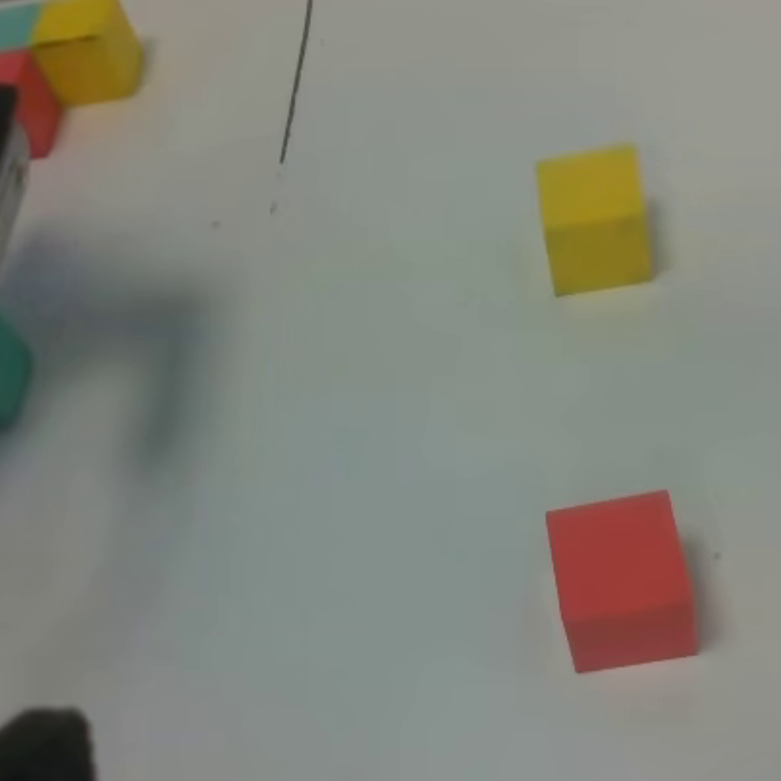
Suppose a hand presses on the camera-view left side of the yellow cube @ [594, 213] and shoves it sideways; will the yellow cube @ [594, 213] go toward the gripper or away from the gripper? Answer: away from the gripper
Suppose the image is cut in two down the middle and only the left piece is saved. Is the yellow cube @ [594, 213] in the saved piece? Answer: no
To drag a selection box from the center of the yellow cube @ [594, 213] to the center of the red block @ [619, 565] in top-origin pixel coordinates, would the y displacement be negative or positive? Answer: positive
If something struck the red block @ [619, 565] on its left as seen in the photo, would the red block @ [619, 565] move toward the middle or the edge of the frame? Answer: the edge
